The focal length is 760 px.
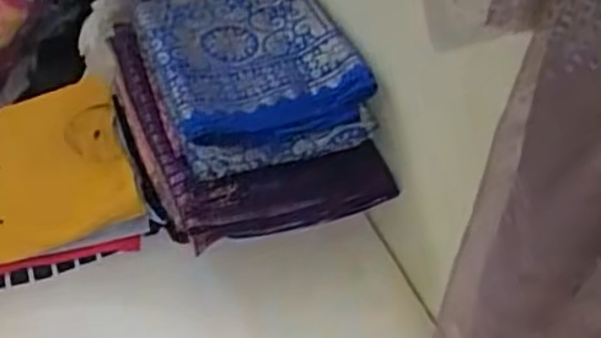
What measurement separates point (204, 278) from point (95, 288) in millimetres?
130

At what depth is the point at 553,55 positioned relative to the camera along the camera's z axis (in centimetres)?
51.4

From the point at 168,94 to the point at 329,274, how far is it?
27.9 cm

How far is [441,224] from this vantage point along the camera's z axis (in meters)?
0.85

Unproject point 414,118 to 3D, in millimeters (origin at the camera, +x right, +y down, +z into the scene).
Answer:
(114, -51, 778)

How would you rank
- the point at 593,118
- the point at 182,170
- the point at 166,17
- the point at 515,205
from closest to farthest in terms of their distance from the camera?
the point at 593,118
the point at 515,205
the point at 182,170
the point at 166,17

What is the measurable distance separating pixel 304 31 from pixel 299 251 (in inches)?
10.13

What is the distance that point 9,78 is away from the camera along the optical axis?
2.12 m

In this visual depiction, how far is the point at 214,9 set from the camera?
931 mm

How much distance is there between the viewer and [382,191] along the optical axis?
87.0 centimetres

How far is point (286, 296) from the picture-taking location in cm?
87.6

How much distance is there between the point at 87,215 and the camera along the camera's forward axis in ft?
2.76

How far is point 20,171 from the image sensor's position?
0.92 meters

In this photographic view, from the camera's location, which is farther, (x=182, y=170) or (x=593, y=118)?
(x=182, y=170)

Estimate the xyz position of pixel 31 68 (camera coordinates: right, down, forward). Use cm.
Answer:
(-75.8, -28.5, 209.8)

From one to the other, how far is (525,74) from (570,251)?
5.27 inches

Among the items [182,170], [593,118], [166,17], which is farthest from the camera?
[166,17]

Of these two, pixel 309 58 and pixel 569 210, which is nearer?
pixel 569 210

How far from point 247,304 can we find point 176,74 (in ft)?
0.88

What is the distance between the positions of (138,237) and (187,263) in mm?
91

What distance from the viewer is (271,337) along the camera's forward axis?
2.806ft

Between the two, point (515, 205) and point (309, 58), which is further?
point (309, 58)

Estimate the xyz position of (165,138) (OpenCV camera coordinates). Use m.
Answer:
(-0.160, -0.036, 0.889)
